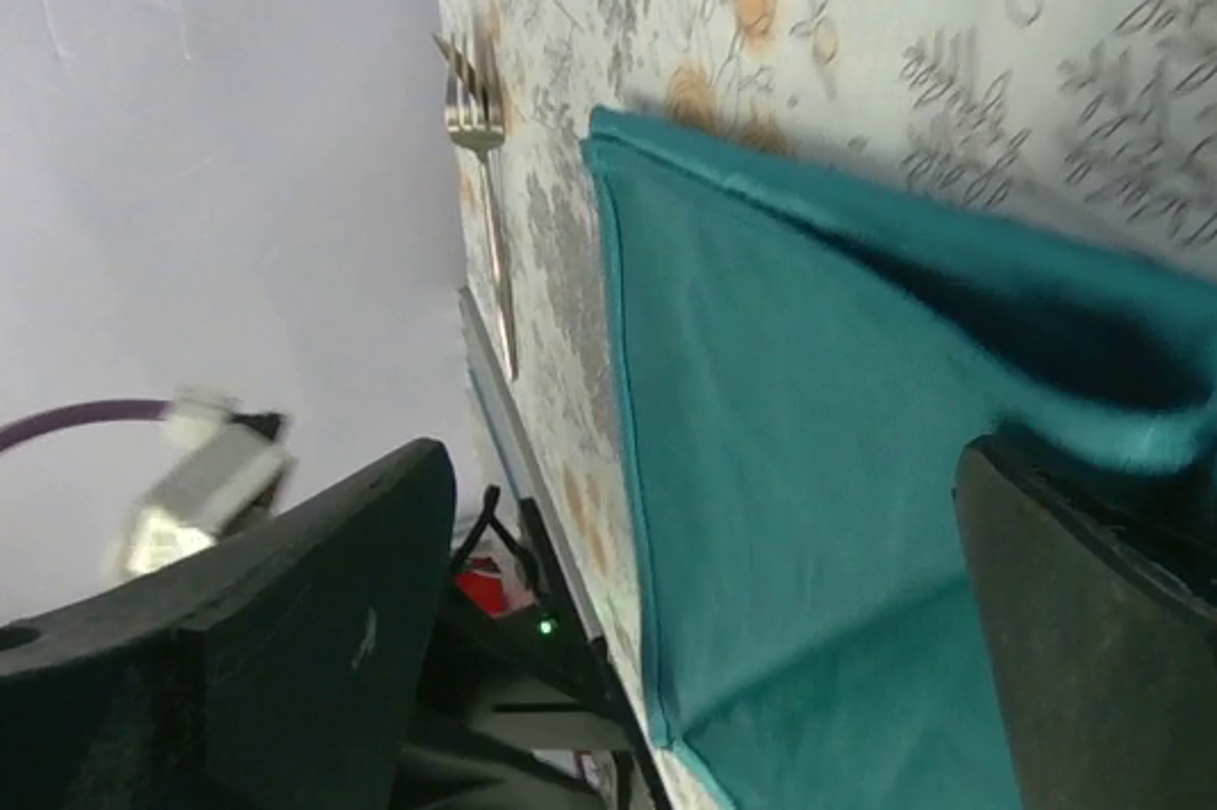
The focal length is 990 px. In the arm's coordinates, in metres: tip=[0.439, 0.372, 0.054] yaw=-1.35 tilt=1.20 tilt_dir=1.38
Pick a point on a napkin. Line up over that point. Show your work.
Napkin: at (831, 526)
Spot straight below the gripper: (933, 393)
Offset right in the picture ≈ -0.032 m
Offset up in the picture ≈ -0.052 m
Picture right, in the arm's axes = (cos(yaw), sin(yaw)) = (cos(-1.35), sin(-1.35)) = (0.219, -0.976)
Picture up, in the arm's axes = (-sin(yaw), cos(yaw)) = (0.976, 0.219)
Move = offset right · picture right + offset up · picture up = -0.032 · (0.219, -0.976) + (-0.052) · (0.976, 0.219) = (-0.058, 0.020) m
New position = tip + move = (0.439, 0.372) + (-0.058, 0.020) = (0.381, 0.392) m
Distance to move = √((-0.058)² + 0.020²) = 0.061 m
Already lined up (within 0.02 m)? 0.061 ≥ 0.02, so no
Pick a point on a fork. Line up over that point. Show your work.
Fork: at (474, 119)
Spot straight below the gripper: (933, 393)
Offset right in the picture ≈ -0.364 m
Offset up in the picture ≈ -0.046 m, after correcting for the viewing angle (in raw pixels, the point is above the landing spot)
Picture right, in the arm's axes = (cos(yaw), sin(yaw)) = (cos(-1.35), sin(-1.35)) = (0.219, -0.976)
Picture up, in the arm's axes = (-sin(yaw), cos(yaw)) = (0.976, 0.219)
Move = offset right · picture right + offset up · picture up = -0.364 · (0.219, -0.976) + (-0.046) · (0.976, 0.219) = (-0.125, 0.345) m
New position = tip + move = (0.439, 0.372) + (-0.125, 0.345) = (0.314, 0.717) m
Distance to move = √((-0.125)² + 0.345²) = 0.367 m
Already lined up (within 0.02 m)? 0.367 ≥ 0.02, so no
